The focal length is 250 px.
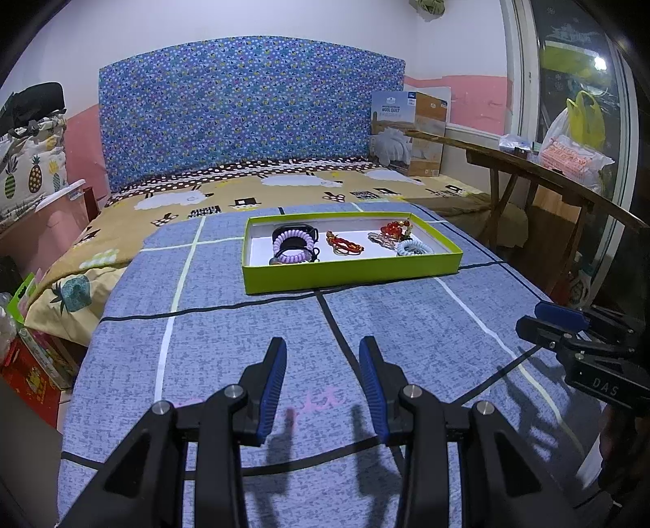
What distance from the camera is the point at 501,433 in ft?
0.163

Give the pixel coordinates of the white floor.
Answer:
[323,249]

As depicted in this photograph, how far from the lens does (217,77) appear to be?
3.058 ft

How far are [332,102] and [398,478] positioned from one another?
5.441ft

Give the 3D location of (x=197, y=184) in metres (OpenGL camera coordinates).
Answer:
(-0.572, 0.435, -0.991)

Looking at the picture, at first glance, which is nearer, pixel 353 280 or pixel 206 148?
pixel 353 280

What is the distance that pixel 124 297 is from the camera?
0.234m

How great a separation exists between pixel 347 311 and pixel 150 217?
73.9 centimetres

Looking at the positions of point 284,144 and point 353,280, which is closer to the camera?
point 353,280

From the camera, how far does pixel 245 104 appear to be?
1092mm

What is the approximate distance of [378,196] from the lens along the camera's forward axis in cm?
84.2

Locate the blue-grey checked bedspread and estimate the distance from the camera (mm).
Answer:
(227, 325), 218 mm

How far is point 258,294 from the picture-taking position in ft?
0.850

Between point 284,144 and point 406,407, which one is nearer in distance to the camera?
point 406,407

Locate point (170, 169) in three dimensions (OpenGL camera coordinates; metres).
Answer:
(-0.851, 0.615, -1.118)

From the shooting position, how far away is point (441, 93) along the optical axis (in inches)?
46.51

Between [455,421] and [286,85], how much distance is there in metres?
1.574

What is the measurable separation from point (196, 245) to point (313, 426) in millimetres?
321

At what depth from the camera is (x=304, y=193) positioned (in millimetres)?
846
